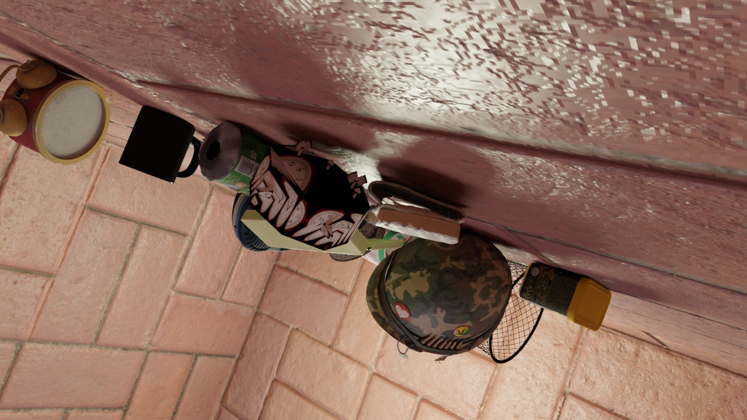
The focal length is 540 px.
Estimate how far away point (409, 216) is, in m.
0.57
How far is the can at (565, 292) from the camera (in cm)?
89.2
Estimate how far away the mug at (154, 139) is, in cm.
78.4
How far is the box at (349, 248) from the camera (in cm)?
71.2
